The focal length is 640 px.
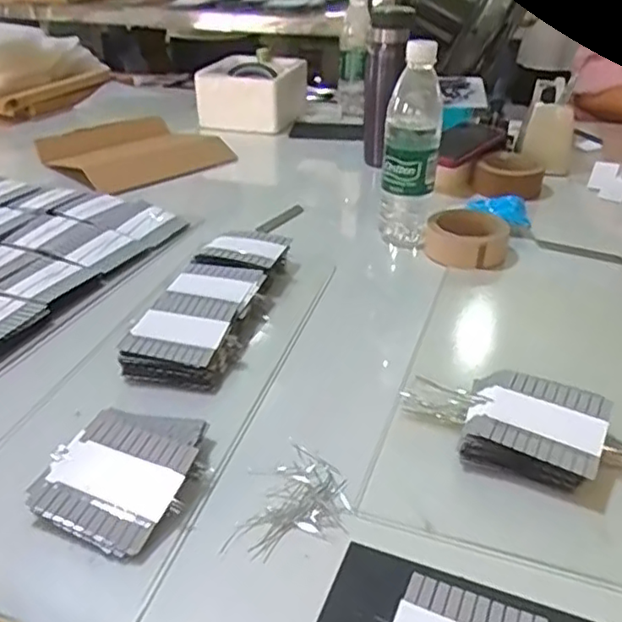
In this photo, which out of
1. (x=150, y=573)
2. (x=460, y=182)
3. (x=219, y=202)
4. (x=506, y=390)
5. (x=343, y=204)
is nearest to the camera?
(x=150, y=573)

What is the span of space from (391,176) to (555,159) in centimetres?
37.0

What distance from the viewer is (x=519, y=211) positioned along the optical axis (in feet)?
2.625

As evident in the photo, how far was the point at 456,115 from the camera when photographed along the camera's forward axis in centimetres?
99.7

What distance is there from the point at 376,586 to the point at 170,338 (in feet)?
0.887

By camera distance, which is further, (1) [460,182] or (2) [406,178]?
(1) [460,182]

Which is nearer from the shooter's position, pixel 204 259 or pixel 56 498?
pixel 56 498

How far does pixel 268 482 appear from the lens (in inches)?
17.92

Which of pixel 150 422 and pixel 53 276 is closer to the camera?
pixel 150 422

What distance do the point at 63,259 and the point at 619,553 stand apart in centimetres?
58.8

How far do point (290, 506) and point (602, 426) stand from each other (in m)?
0.228

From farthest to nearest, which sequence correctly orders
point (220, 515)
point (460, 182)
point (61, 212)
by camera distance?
point (460, 182)
point (61, 212)
point (220, 515)

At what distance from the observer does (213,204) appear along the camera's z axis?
1.053 metres

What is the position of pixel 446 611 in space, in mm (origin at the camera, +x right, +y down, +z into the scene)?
(78, 174, 370)

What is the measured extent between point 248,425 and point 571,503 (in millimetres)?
241

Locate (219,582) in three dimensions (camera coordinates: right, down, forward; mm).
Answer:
(-55, 164, 385)

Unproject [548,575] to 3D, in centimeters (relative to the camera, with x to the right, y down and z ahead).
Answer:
(14.4, 16.0, 38.8)

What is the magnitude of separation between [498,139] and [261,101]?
399 millimetres

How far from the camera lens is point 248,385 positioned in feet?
1.786

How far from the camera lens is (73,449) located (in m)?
0.451

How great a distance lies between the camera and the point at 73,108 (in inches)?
46.93

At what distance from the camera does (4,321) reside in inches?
23.94

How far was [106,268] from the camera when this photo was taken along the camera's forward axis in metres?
0.692
